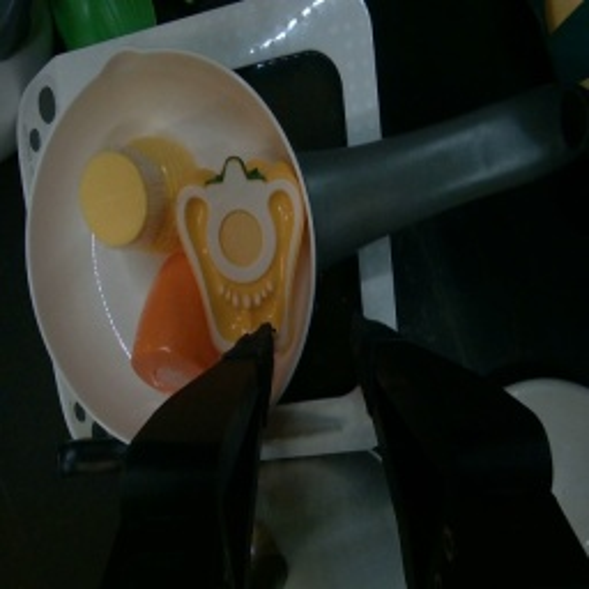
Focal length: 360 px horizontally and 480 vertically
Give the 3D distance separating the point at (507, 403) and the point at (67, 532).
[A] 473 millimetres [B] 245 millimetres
B
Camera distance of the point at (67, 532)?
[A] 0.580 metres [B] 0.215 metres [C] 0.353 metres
B
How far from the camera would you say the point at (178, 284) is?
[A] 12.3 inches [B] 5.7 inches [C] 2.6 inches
B
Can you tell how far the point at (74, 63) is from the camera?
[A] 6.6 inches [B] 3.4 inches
A
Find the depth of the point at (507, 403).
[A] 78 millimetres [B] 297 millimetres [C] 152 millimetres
A
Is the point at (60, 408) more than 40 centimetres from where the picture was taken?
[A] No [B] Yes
A
